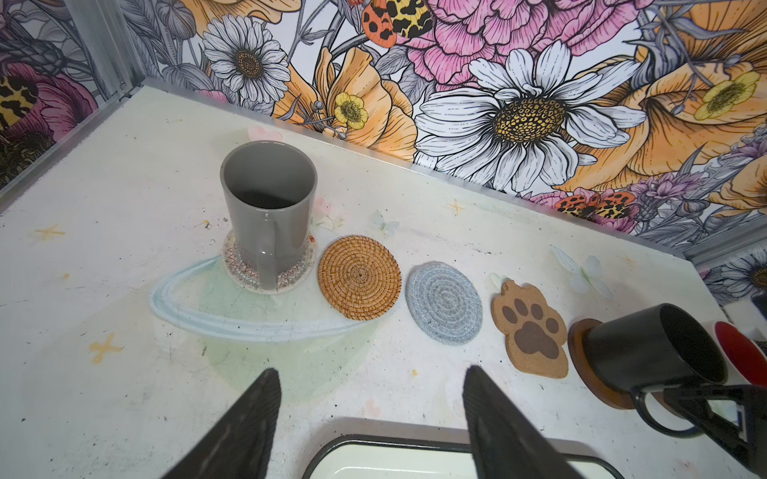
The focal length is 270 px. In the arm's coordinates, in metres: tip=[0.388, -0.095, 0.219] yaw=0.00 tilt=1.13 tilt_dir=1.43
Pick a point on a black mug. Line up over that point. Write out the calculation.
Black mug: at (648, 353)
Going straight down, the gripper lands at: (309, 425)
Offset right in the image: about 0.364 m
Offset up in the image: about 0.059 m
Image right, in the arm's axes = (cos(yaw), sin(yaw)) = (cos(0.00), sin(0.00)) = (1.000, 0.000)
Image up, in the arm's axes = (-sin(yaw), cos(yaw)) = (0.000, 1.000)
Move = offset right * image right + offset up * image up = 0.364 * (1.000, 0.000) + 0.059 * (0.000, 1.000) = (0.364, 0.059) m
Target = tip + move = (0.388, -0.095) + (0.364, 0.059) = (0.752, -0.036) m
Distance to move = sqrt(0.364^2 + 0.059^2) = 0.369 m
Lined up already (within 0.02 m)? 0.369 >= 0.02, so no
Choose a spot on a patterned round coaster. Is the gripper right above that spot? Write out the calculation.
Patterned round coaster: at (290, 277)
Going straight down, the gripper lands at: (309, 425)
Offset right in the image: about -0.040 m
Offset up in the image: about 0.133 m
Image right, in the arm's axes = (cos(yaw), sin(yaw)) = (cos(0.00), sin(0.00)) = (1.000, 0.000)
Image up, in the arm's axes = (-sin(yaw), cos(yaw)) = (0.000, 1.000)
Move = offset right * image right + offset up * image up = -0.040 * (1.000, 0.000) + 0.133 * (0.000, 1.000) = (-0.040, 0.133) m
Target = tip + move = (0.388, -0.095) + (-0.040, 0.133) = (0.348, 0.038) m
Distance to move = sqrt((-0.040)^2 + 0.133^2) = 0.139 m
Lined up (within 0.02 m)? 0.139 >= 0.02, so no
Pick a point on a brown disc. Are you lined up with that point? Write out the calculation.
Brown disc: at (576, 343)
Going straight down, the gripper lands at: (309, 425)
Offset right in the image: about 0.358 m
Offset up in the image: about 0.089 m
Image right, in the arm's axes = (cos(yaw), sin(yaw)) = (cos(0.00), sin(0.00)) = (1.000, 0.000)
Image up, in the arm's axes = (-sin(yaw), cos(yaw)) = (0.000, 1.000)
Move = offset right * image right + offset up * image up = 0.358 * (1.000, 0.000) + 0.089 * (0.000, 1.000) = (0.358, 0.089) m
Target = tip + move = (0.388, -0.095) + (0.358, 0.089) = (0.746, -0.006) m
Distance to move = sqrt(0.358^2 + 0.089^2) = 0.369 m
Lined up (within 0.02 m)? 0.369 >= 0.02, so no
